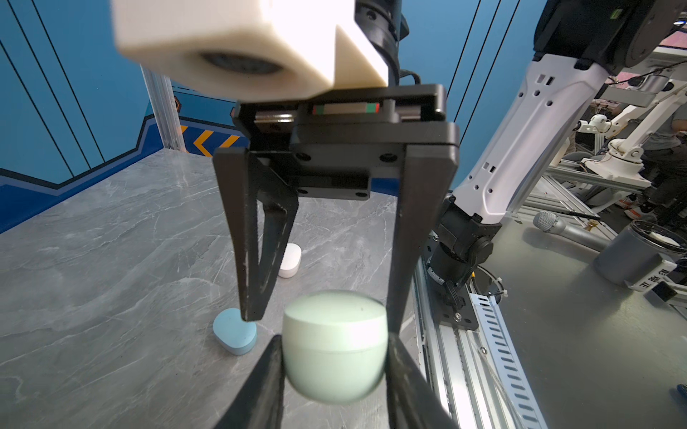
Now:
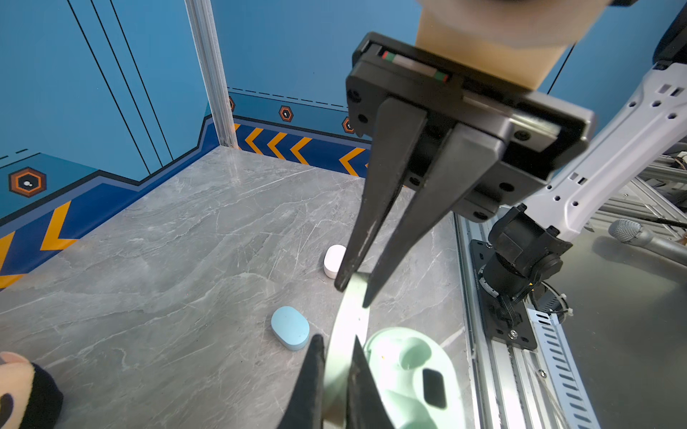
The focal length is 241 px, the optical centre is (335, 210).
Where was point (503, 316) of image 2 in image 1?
[449, 301]
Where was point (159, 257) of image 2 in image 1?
[78, 267]
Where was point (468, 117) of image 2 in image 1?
moved
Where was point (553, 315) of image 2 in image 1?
[491, 297]
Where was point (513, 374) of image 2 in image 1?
[459, 355]
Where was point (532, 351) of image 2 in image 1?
[475, 331]
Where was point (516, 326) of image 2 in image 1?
[460, 309]
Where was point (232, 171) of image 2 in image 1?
[176, 173]
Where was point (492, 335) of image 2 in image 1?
[439, 320]
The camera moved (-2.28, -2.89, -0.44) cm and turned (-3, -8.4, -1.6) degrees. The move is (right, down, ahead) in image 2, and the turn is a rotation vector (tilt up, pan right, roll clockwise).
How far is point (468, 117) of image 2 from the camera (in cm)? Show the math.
Same point in image 1: it moved, so can't triangulate
Depth by eye ≈ 9.5 cm
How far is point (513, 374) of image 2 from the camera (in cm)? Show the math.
Same point in image 1: (459, 355)
Lens distortion: small, but non-square pixels can throw off triangulation
Depth by eye ≈ 33.6 cm
